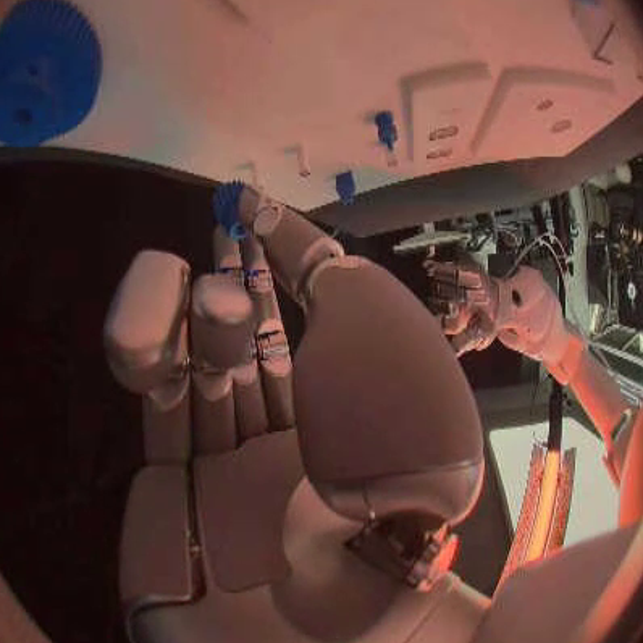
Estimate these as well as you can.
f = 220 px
Camera-to-surface at [317, 84] range? (Unit: cm) Tell me briefly.
Answer:
Around 8.8 cm.
How far off is the surface at [469, 243] from the surface at [204, 91]? (Unit: cm) Answer in a sentence.
Answer:
I get 162.2 cm.
Where along the depth axis is the surface at [372, 163], counting from the camera? (Unit: cm) Tell me briefly.
Answer:
Close to 19.3 cm.
If you measured from the camera, would the surface at [204, 91] or the surface at [336, 152] be closer? Answer in a sentence.
Answer:
The surface at [204, 91] is in front.
Depth to the surface at [469, 243], please. (Unit: cm) Answer in a sentence.
Answer:
I'd say 124.8 cm.
Work out how far the surface at [249, 84] is from the camera's viewpoint. (Unit: cm) Tell me briefly.
Answer:
Roughly 7.7 cm from the viewpoint.
Estimate how far from the lens the surface at [307, 94] is. (Unit: cm) Tell me briefly.
Answer:
Approximately 9.4 cm.
